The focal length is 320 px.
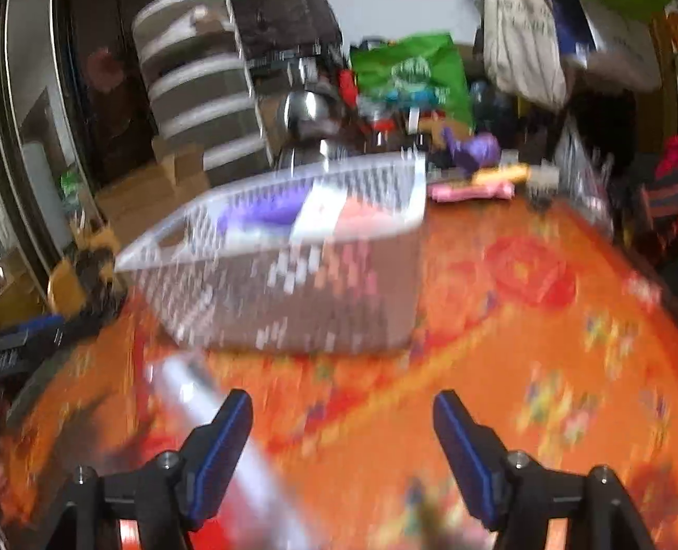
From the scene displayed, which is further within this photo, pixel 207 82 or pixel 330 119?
pixel 207 82

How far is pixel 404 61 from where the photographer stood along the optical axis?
2.889ft

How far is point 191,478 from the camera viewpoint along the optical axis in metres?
0.063

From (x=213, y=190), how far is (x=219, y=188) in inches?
0.58

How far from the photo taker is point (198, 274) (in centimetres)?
24.1

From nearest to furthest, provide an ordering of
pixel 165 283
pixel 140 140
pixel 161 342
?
1. pixel 165 283
2. pixel 161 342
3. pixel 140 140

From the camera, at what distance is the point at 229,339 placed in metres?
0.295

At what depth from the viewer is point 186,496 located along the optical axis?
0.191 ft

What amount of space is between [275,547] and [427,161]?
63.6 cm

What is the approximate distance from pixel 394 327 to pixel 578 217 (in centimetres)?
41.7

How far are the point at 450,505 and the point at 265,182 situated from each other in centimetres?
40.4

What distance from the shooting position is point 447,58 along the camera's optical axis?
86.6 centimetres

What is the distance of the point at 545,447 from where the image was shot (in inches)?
6.15

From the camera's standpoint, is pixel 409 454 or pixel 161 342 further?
pixel 161 342

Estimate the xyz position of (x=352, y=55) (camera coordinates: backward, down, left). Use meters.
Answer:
(-0.976, -0.813, -0.045)

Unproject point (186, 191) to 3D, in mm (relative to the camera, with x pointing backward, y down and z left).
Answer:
(-526, -159, 277)

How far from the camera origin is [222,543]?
14.3 centimetres

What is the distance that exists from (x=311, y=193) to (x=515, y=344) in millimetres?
248

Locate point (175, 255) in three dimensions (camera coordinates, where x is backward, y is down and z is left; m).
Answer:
(-0.234, -0.019, 0.131)

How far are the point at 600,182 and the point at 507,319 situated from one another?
66.0cm

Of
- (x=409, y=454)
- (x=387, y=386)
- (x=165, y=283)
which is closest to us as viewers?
(x=409, y=454)

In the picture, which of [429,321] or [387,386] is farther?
[429,321]

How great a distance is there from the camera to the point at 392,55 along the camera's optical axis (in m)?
0.888
